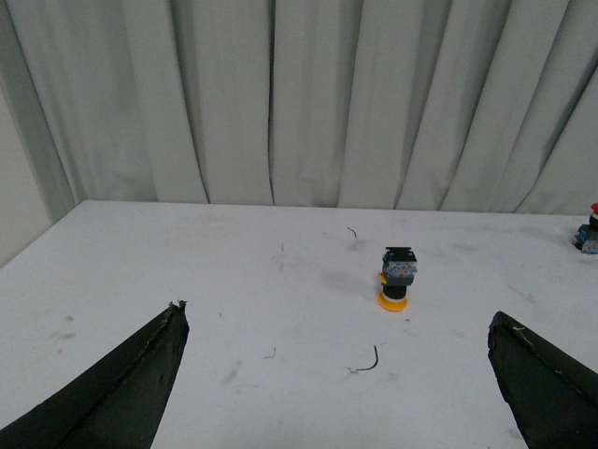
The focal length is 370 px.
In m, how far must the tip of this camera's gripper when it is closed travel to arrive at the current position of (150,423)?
0.051

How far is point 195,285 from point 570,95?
2.026ft

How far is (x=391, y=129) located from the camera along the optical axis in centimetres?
59.5

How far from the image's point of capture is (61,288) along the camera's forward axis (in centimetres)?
49.9

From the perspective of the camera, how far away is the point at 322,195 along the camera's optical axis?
691mm

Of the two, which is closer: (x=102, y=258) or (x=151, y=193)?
(x=102, y=258)

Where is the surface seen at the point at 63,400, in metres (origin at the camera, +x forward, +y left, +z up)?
(0.065, 0.041, -0.030)

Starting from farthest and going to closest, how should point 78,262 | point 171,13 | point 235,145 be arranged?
point 235,145
point 78,262
point 171,13

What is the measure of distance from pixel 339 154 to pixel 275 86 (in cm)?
15.6

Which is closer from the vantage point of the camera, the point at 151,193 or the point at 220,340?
the point at 220,340

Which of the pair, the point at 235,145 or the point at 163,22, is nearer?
the point at 163,22

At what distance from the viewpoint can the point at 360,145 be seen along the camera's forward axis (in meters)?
0.614

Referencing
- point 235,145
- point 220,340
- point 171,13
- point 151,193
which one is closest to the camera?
point 220,340

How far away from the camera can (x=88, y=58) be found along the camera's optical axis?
554 mm

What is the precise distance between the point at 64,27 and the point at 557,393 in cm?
67.6

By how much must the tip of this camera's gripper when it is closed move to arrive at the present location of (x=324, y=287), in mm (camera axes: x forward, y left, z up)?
(410, -26, -58)

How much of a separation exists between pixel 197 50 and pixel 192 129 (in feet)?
0.424

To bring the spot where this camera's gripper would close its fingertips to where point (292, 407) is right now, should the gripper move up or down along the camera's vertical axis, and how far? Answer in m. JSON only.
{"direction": "down", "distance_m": 0.149}

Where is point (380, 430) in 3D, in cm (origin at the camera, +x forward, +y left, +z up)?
(33.9, -7.4, -18.4)

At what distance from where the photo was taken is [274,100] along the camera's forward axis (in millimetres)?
579

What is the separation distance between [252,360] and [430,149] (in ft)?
1.442

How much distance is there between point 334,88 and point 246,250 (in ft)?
0.925

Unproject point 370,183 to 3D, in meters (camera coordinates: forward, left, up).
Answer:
(0.666, -0.127, 0.082)

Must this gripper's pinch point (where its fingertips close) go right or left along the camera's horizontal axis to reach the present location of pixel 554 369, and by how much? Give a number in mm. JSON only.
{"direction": "right", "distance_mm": 44}

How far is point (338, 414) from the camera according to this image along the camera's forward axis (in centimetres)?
35.1

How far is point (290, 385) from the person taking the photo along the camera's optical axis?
37.6 centimetres

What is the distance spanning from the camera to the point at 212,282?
0.516 m
